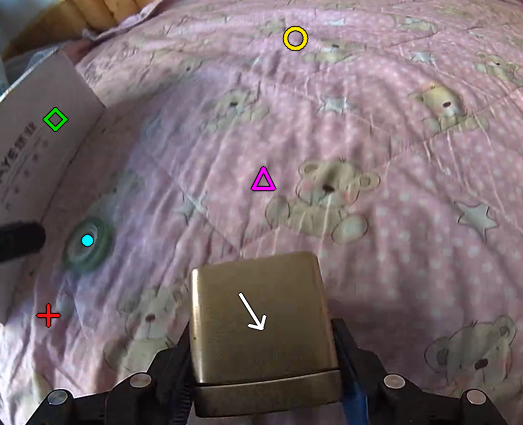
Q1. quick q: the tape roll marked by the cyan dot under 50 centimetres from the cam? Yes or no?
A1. yes

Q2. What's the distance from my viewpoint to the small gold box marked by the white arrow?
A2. 8.5 centimetres

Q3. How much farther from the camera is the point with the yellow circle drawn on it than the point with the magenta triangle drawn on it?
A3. 10.6 centimetres

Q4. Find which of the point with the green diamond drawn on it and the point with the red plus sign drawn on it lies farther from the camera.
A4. the point with the green diamond drawn on it

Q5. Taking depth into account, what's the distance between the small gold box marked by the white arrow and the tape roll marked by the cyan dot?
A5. 18.9 centimetres

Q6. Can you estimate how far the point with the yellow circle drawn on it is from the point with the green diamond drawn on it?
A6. 28.9 centimetres

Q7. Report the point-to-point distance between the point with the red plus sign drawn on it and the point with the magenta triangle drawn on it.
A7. 19.6 centimetres

